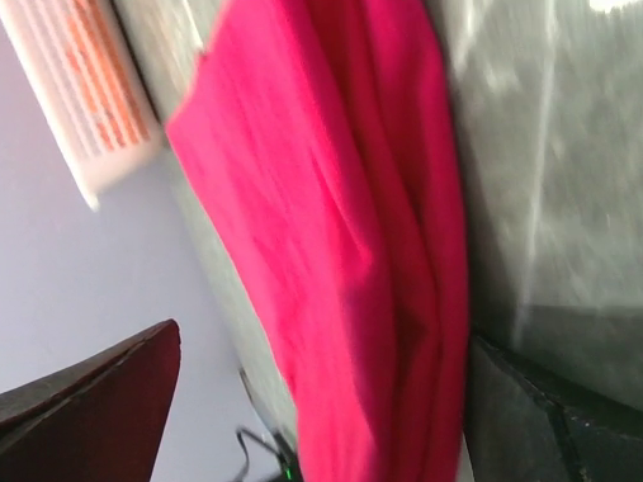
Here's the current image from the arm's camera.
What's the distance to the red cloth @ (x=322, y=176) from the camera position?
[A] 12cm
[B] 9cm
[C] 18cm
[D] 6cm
[A] 12cm
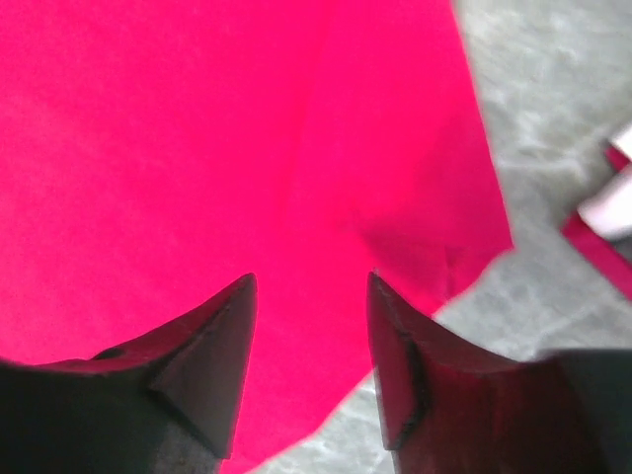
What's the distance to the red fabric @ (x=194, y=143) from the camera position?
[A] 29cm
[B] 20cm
[B] 20cm
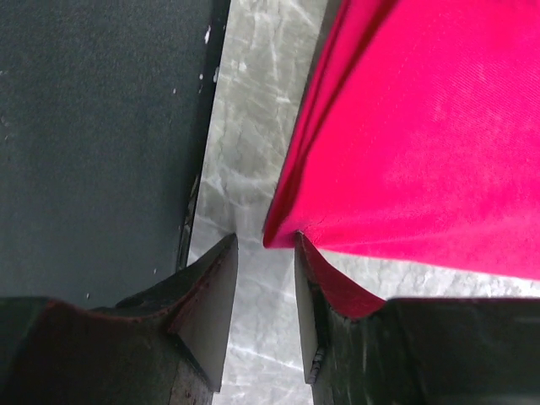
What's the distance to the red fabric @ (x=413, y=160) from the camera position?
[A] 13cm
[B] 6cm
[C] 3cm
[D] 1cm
[A] 13cm
